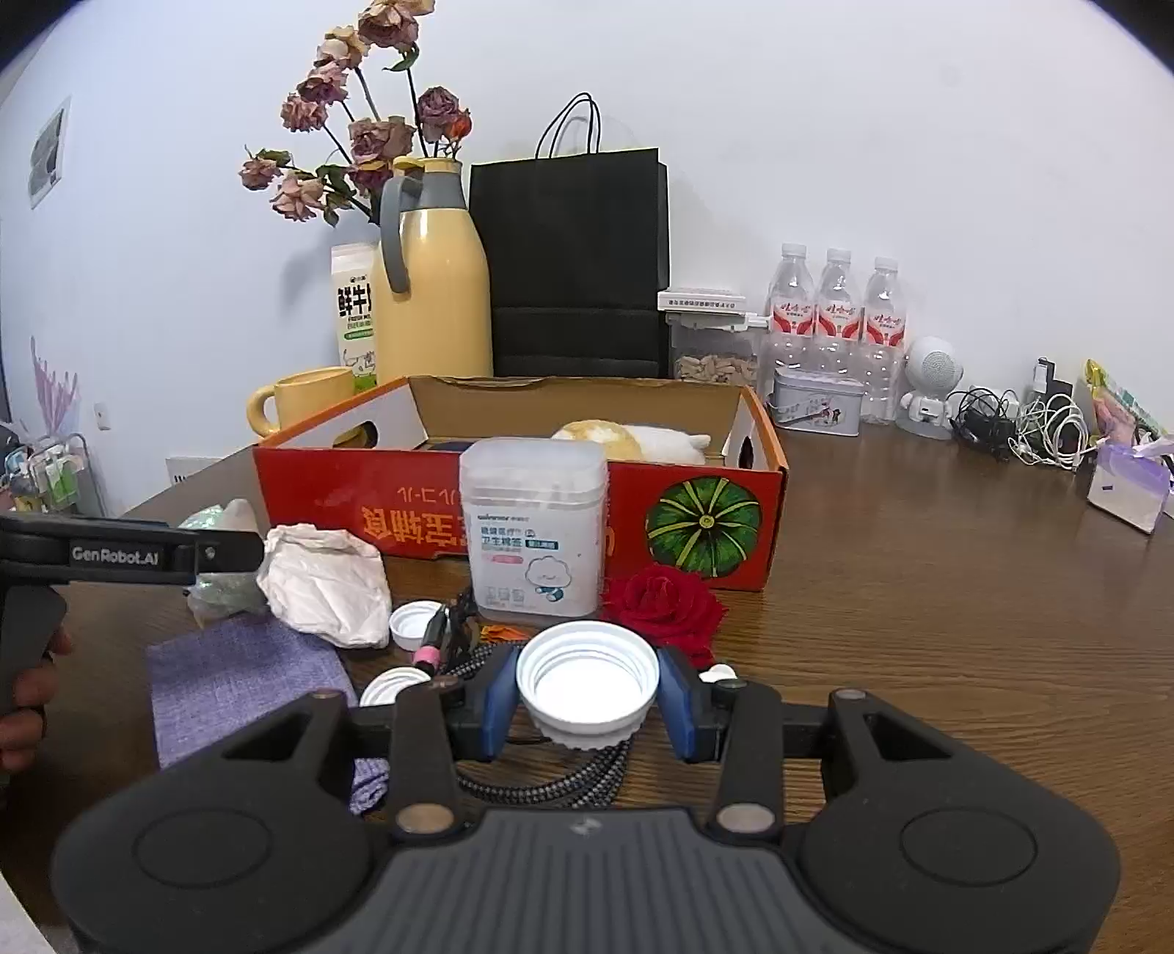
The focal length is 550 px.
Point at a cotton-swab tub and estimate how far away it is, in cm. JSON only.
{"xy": [536, 529], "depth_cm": 23.7}
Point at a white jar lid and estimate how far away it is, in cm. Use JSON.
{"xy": [585, 683], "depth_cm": 12.0}
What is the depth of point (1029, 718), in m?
0.180
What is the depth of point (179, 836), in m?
0.042
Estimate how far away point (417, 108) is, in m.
0.477
